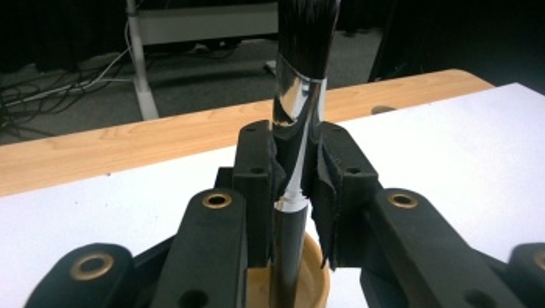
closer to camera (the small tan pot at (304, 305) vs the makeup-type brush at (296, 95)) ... makeup-type brush
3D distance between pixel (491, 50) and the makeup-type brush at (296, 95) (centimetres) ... 119.6
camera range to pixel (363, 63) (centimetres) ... 217.8
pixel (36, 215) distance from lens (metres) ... 0.248
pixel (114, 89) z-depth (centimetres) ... 165.8
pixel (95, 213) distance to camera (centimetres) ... 25.5
